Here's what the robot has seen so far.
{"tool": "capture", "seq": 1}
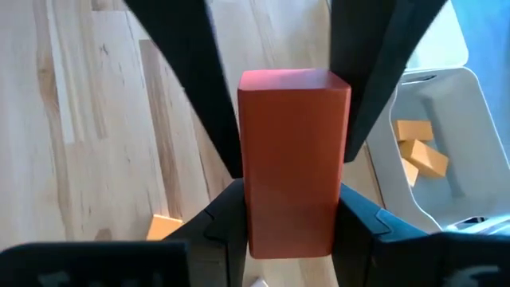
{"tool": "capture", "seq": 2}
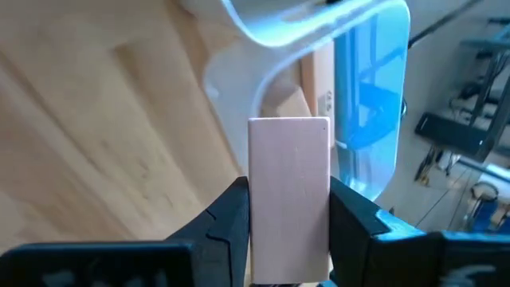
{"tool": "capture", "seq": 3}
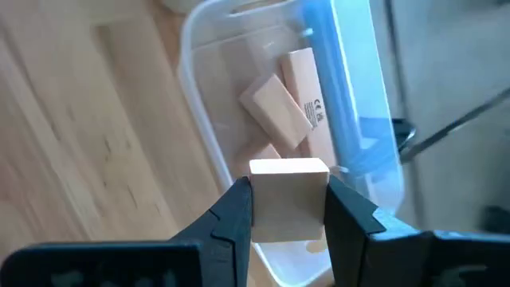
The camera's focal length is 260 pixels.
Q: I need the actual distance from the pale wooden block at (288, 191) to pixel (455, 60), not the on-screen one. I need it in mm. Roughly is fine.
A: About 2460 mm apart.
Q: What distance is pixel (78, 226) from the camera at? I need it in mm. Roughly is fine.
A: Its depth is about 189 mm.
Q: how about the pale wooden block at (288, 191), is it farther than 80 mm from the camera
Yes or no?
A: yes
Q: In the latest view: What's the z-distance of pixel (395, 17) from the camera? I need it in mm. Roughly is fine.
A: I'd estimate 1587 mm.
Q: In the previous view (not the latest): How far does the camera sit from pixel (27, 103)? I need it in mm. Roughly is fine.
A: I'd estimate 141 mm.
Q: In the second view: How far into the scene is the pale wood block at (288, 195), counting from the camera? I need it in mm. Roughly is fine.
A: It's 90 mm away.
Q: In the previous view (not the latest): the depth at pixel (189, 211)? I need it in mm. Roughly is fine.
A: Close to 244 mm.
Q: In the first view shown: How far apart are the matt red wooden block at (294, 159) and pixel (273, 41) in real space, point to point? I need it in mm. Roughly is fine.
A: About 325 mm, straight-line.
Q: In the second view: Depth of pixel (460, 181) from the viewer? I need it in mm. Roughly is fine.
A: Roughly 4083 mm from the viewpoint.
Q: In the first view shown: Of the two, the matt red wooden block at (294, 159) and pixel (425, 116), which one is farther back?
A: Looks like pixel (425, 116).
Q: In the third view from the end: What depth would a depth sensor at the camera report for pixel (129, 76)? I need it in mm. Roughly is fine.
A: Somewhere near 297 mm.
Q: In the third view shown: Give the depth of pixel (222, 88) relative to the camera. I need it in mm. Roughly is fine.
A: 231 mm or so.
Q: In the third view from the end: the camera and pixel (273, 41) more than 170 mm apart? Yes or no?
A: yes
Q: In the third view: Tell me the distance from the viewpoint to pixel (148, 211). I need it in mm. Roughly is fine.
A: Somewhere near 212 mm.
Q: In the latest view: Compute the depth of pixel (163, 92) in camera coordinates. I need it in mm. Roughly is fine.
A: 208 mm from the camera.
